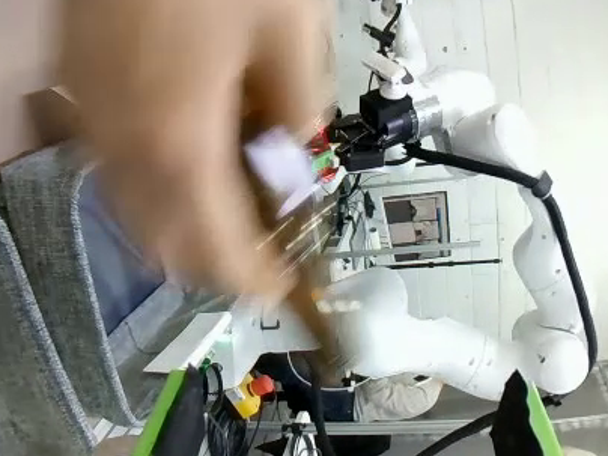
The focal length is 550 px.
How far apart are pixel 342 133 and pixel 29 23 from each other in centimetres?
48.3

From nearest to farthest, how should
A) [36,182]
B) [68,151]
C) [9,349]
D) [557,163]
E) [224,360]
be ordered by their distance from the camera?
1. [9,349]
2. [36,182]
3. [68,151]
4. [224,360]
5. [557,163]

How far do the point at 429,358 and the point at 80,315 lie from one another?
0.670 metres

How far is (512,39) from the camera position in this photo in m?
3.430

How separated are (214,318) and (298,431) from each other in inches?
30.62

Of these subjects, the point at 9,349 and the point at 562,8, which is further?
the point at 562,8

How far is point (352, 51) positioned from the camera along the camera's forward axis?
3.473 meters

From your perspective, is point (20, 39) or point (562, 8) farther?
point (562, 8)

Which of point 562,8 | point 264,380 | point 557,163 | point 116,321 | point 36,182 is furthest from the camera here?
point 557,163

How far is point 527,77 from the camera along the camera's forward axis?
3504 mm

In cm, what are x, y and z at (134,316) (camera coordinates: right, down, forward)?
(-18.0, 9.3, 55.6)

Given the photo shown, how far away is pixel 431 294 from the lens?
4385 millimetres

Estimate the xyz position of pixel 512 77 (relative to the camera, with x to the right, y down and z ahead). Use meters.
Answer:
(1.443, -1.059, 3.521)

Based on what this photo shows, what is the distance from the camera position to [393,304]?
895mm

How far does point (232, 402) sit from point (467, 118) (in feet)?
2.322

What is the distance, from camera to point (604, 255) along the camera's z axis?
3846mm

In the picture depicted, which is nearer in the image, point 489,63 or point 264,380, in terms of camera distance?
point 264,380

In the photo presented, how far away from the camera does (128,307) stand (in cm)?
55.2

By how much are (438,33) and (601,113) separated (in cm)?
131.1

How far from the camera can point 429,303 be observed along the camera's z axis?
14.491 ft

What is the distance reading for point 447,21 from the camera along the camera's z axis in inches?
136.73

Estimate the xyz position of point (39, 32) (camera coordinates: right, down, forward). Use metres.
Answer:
(-0.243, -0.182, 0.442)

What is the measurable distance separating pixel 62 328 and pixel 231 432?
793mm
